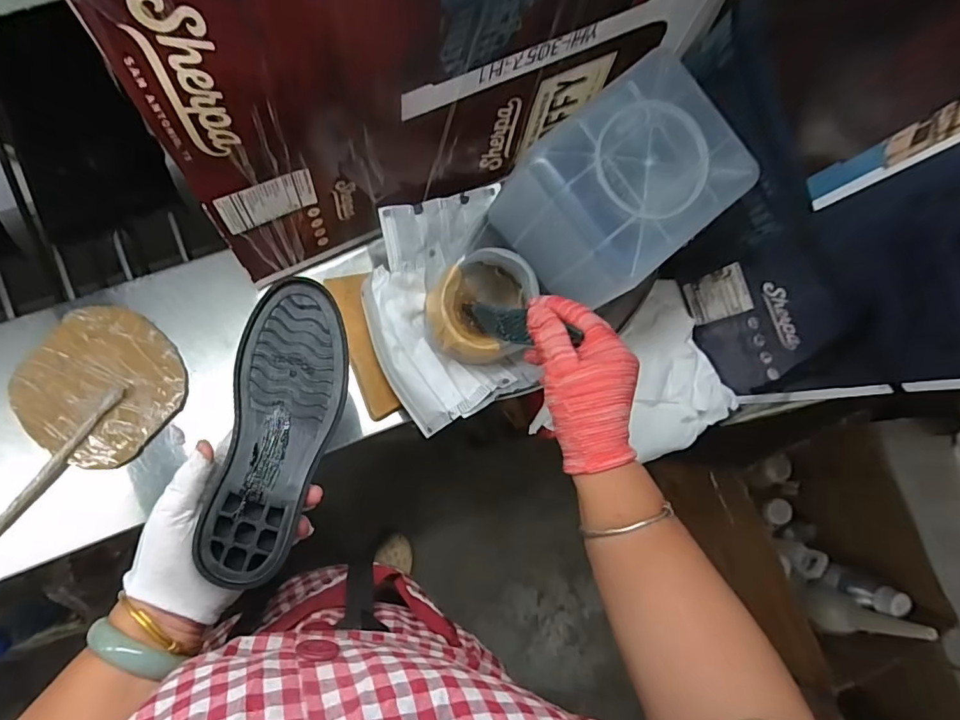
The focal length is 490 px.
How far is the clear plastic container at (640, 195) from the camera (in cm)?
41.7
